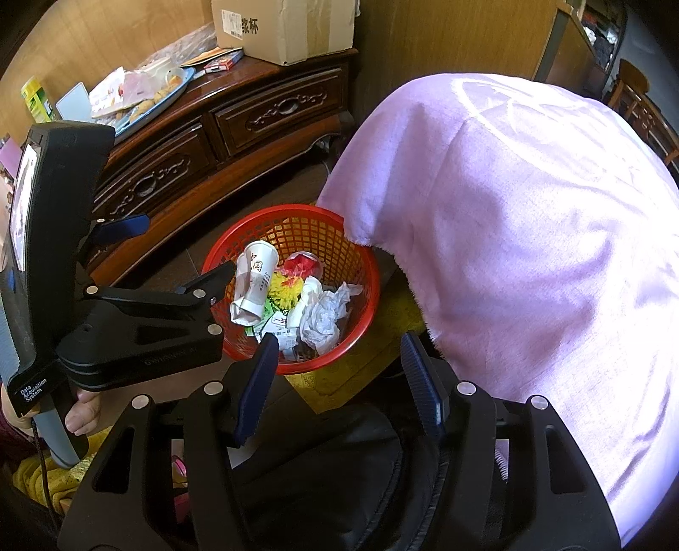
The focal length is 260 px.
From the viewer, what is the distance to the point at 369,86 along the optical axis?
566 mm

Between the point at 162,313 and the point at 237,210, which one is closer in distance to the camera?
the point at 162,313

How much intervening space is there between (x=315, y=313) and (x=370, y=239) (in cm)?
12.8

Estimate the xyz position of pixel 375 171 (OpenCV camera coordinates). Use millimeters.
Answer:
(32, -92, 228)

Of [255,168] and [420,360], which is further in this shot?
[255,168]

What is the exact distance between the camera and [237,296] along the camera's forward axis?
0.318 metres

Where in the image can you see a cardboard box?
[288,25]

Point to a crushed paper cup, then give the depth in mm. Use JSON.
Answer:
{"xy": [255, 279], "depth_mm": 279}

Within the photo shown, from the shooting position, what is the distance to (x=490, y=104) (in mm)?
149

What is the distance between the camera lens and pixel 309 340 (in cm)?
32.9

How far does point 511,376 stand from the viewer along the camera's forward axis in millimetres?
116

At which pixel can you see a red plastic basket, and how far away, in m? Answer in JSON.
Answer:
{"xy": [220, 249], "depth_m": 0.304}

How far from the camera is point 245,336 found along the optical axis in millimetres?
321

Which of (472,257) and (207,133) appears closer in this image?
(472,257)

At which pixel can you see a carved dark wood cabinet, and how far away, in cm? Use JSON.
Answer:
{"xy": [237, 122], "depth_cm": 43.9}

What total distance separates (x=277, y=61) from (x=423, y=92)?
0.384 metres

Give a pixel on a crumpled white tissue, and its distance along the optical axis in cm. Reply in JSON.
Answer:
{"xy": [326, 313], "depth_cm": 33.9}

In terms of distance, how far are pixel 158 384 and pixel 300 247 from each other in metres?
0.578

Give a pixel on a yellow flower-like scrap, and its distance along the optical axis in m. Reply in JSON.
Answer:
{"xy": [286, 292], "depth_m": 0.345}

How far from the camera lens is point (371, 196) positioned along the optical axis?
240 millimetres

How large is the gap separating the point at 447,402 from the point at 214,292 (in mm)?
129

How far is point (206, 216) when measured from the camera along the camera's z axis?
72.7 centimetres

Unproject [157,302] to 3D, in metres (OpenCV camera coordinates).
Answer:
(-0.089, 0.015, 0.104)
